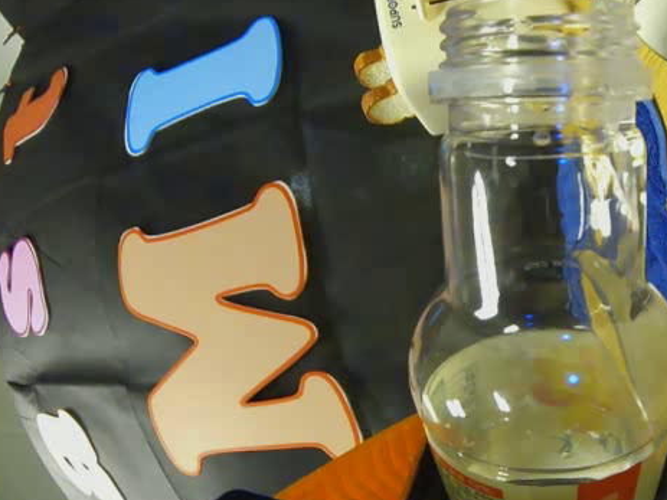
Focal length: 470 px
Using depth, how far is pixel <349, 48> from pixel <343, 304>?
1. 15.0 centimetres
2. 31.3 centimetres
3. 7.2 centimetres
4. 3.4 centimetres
2
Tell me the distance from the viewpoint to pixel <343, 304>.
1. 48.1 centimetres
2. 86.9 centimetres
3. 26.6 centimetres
1
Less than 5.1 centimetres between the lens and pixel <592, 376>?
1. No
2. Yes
1
